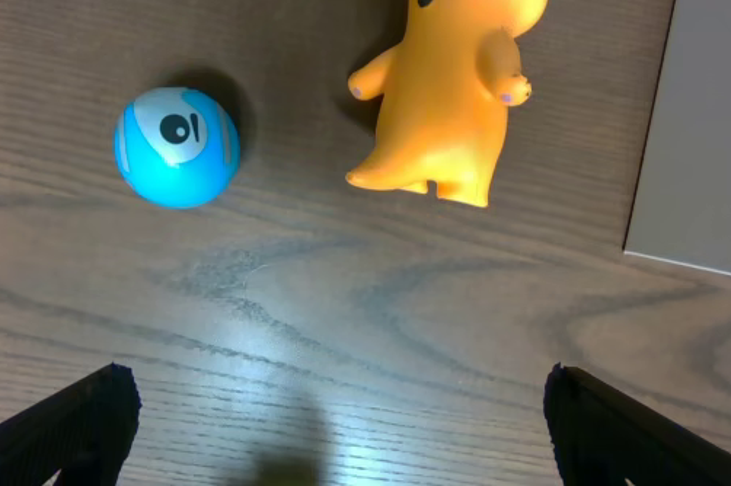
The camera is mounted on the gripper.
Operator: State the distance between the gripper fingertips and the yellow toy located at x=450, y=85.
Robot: roughly 15.7 cm
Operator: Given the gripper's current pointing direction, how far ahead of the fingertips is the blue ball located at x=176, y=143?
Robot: 13.1 cm along the approach axis.
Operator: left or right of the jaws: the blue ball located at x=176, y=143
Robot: The answer is left.
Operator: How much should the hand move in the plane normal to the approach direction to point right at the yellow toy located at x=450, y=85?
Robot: You'd move 5.0 cm right and 3.6 cm up.
